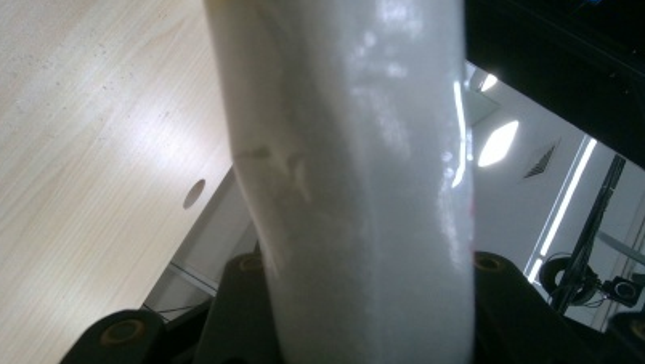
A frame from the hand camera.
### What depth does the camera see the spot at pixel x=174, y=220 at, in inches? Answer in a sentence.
The depth of the spot at pixel x=174, y=220 is 19.4 in.

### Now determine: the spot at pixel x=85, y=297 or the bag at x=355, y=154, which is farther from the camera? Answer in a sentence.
Looking at the spot at pixel x=85, y=297 and the bag at x=355, y=154, the one further back is the spot at pixel x=85, y=297.

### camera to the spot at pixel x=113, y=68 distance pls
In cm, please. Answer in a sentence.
From the lens, the spot at pixel x=113, y=68 is about 23.1 cm away.

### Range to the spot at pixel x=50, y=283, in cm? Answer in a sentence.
From the viewpoint of this photo, the spot at pixel x=50, y=283 is 28.7 cm away.

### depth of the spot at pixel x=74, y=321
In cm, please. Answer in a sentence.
The estimated depth of the spot at pixel x=74, y=321 from the camera is 36.3 cm.

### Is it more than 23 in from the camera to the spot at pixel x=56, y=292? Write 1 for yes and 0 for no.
0

